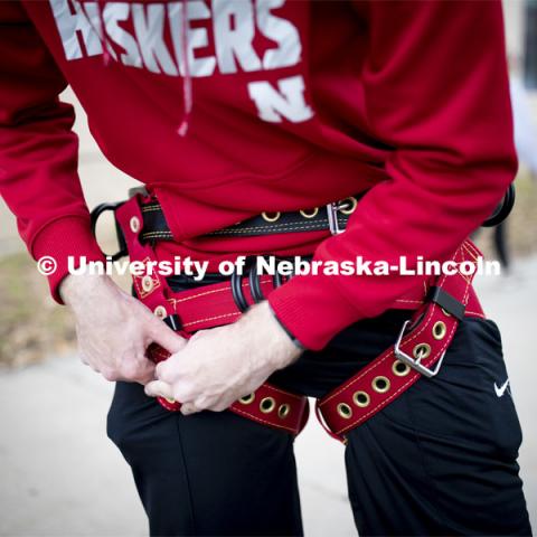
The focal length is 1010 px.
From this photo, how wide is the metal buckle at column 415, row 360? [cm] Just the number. 5.9
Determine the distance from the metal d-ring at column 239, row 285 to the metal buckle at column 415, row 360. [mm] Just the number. 225
